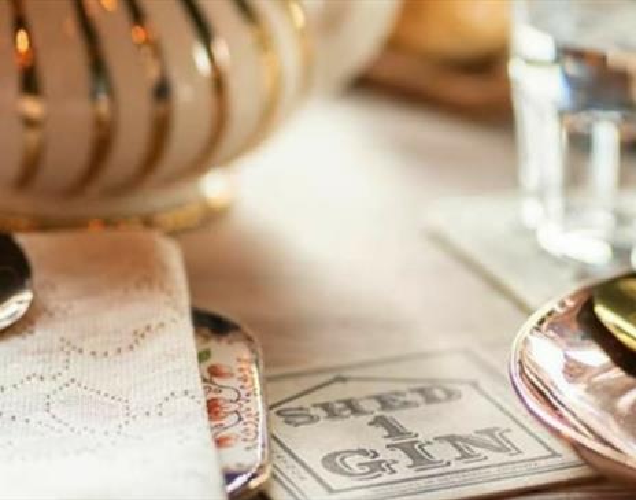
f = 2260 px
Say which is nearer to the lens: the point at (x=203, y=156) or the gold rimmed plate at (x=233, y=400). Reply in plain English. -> Of the two, the point at (x=203, y=156) and the gold rimmed plate at (x=233, y=400), the one nearest the camera is the gold rimmed plate at (x=233, y=400).
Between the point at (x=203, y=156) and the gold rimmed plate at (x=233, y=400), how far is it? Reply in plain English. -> The segment joining the gold rimmed plate at (x=233, y=400) and the point at (x=203, y=156) has a length of 0.170 m.
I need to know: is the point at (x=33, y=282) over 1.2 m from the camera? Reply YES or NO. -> NO.
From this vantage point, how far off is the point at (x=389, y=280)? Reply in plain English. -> The z-distance from the camera to the point at (x=389, y=280) is 0.871 m.
